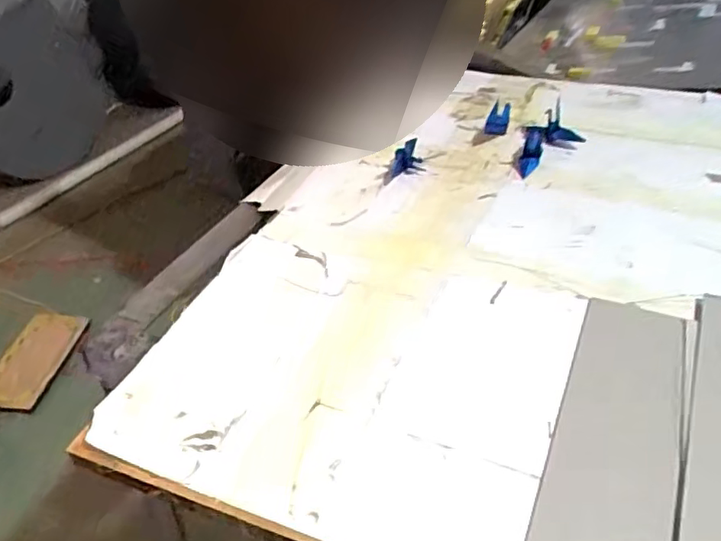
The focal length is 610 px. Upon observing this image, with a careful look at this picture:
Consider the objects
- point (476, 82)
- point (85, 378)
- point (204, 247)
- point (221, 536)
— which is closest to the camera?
point (204, 247)

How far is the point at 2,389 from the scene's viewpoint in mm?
1710

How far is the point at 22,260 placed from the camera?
2.091 meters

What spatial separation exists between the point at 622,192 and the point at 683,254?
0.105 meters

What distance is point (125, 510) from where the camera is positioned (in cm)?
122.9

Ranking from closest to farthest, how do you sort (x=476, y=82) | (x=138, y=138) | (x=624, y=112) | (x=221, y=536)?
(x=624, y=112)
(x=476, y=82)
(x=221, y=536)
(x=138, y=138)

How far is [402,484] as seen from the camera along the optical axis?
1.218ft

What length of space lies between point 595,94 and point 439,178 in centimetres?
29.6

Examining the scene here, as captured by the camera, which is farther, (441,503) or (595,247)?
(595,247)

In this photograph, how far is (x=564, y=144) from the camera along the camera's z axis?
683mm

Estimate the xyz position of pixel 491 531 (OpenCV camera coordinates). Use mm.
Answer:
(74, 148, 344)

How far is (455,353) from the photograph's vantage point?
453 mm

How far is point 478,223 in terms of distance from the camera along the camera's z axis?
581 millimetres

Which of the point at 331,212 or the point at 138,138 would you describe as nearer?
the point at 331,212

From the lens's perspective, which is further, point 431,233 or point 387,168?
point 387,168

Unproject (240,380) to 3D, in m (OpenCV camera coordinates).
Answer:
(-0.088, 0.081, 0.445)

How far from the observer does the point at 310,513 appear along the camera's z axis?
0.359 meters

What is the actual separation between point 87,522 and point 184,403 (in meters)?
0.981

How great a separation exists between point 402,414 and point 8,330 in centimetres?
190.2

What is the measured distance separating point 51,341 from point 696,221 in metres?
1.893

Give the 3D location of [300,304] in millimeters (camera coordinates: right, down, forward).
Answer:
(-50, 29, 510)

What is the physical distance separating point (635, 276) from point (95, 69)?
240.3 cm

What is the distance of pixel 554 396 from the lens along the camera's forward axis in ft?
1.378
